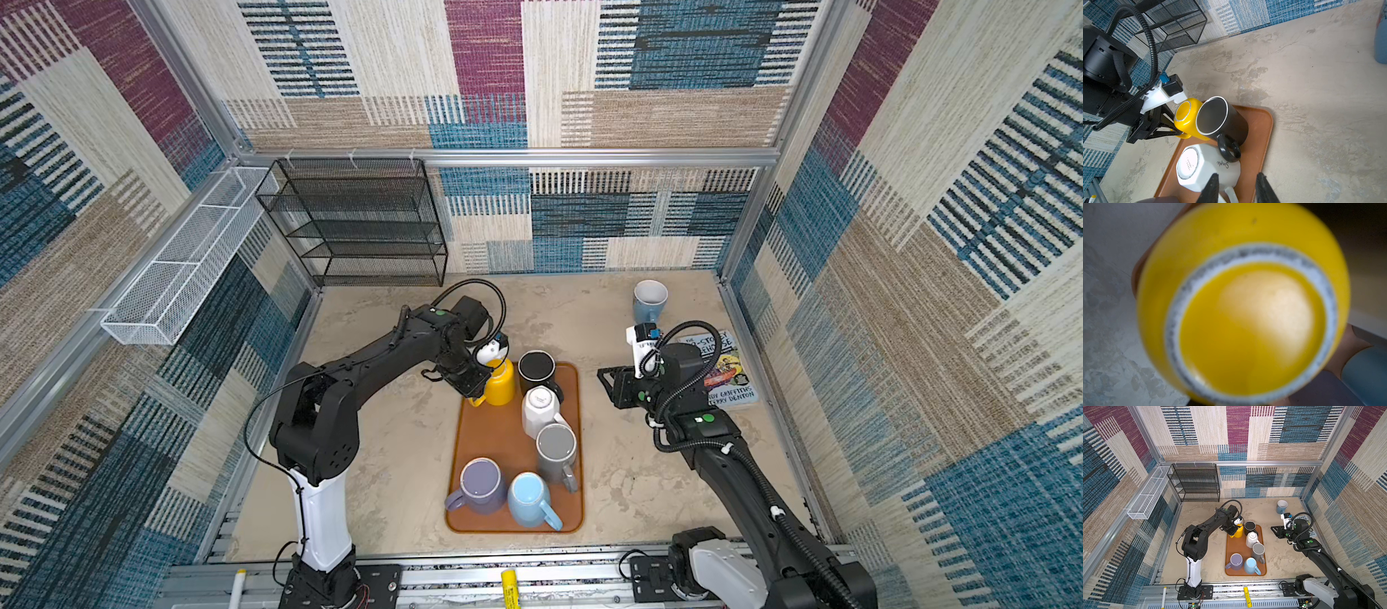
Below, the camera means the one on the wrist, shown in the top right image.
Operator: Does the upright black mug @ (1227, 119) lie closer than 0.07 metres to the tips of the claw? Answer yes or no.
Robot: No
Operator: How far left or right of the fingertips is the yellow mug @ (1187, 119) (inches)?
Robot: 4.3 inches to the left
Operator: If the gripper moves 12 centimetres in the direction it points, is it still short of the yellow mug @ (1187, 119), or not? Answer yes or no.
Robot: Yes
